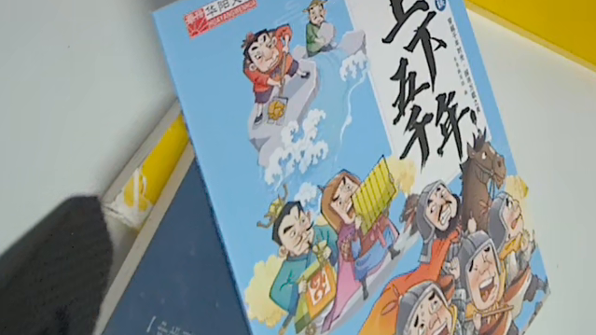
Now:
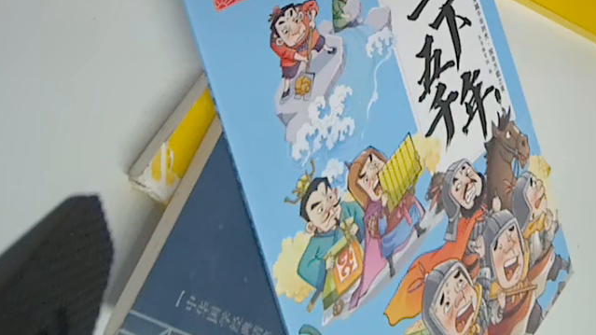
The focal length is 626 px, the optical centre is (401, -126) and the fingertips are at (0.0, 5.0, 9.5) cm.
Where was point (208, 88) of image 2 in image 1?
[181, 115]
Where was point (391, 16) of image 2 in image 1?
[365, 39]
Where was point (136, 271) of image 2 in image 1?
[107, 297]
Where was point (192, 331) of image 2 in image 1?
out of view
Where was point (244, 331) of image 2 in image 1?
out of view
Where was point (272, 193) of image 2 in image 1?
[245, 218]
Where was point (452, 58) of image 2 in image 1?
[427, 80]
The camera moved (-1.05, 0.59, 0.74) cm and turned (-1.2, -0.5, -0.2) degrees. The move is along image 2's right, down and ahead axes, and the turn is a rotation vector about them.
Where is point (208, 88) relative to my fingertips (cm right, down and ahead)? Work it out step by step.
Same point in image 1: (181, 115)
Lens distortion: small
Without the rotation = (181, 115) rotated by (1.2, 0.5, 0.2) degrees = (188, 99)
Shift in x = 188 - 208 = -20 px
Pixels from centre = 188 - 401 = -213 px
Depth = (focal length × move right - pixels from centre × move ahead) / shift = (626 × (-1.05) - (-213) × 0.74) / (-20) = (-657.3 - (-157.62)) / (-20) = -499.68 / (-20) = 25.0 cm
Right of the camera ≈ -7.7 cm
Down from the camera ≈ 8.0 cm
From the fingertips = (right, down, depth) - fingertips = (-7.7, 8.0, 25.0) - (0.0, 5.0, 9.5) = (-7.7, 3.0, 15.5) cm
Between the fingers? no
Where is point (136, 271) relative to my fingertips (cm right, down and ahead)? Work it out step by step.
Same point in image 1: (107, 297)
Lens distortion: small
Without the rotation = (107, 297) rotated by (1.2, 0.5, 0.2) degrees = (116, 276)
Shift in x = 116 - 136 = -20 px
Pixels from centre = 116 - 401 = -285 px
Depth = (focal length × move right - pixels from centre × move ahead) / shift = (626 × (-1.05) - (-285) × 0.74) / (-20) = (-657.3 - (-210.9)) / (-20) = -446.4 / (-20) = 22.3 cm
Right of the camera ≈ -9.5 cm
Down from the camera ≈ 13.3 cm
From the fingertips = (right, down, depth) - fingertips = (-9.5, 13.3, 22.3) - (0.0, 5.0, 9.5) = (-9.5, 8.3, 12.8) cm
Between the fingers? no
